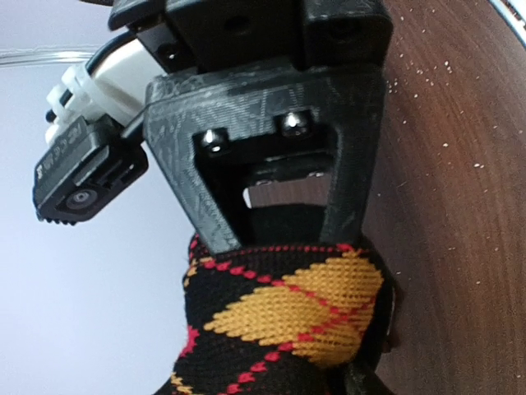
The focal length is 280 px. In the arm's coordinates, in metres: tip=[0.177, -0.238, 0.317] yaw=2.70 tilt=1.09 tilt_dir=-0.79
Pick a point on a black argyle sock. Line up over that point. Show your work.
Black argyle sock: pixel (288, 313)
Going straight down, the gripper lands at: (505, 238)
Gap right in the image ≈ 0.027 m, after correcting for the viewing angle (in raw pixels, the point is left of the landing spot)
Gap up in the image ≈ 0.032 m, after correcting for the viewing angle (in raw pixels, the point is below the landing spot)
Image right, in the arm's axes = (cos(yaw), sin(yaw)) = (cos(2.70), sin(2.70)) = (-0.904, 0.427)
Image up, in the arm's axes = (-sin(yaw), cos(yaw)) = (-0.427, -0.904)
Move = gap right * image right + gap up * image up = 0.027 * (-0.904, 0.427) + 0.032 * (-0.427, -0.904) = (-0.038, -0.017) m
Target = tip + move = (0.177, -0.238) + (-0.038, -0.017) = (0.139, -0.255) m
Distance to move = sqrt((-0.038)^2 + (-0.017)^2) = 0.042 m
Lined up already (within 0.02 m)? 0.042 >= 0.02, so no
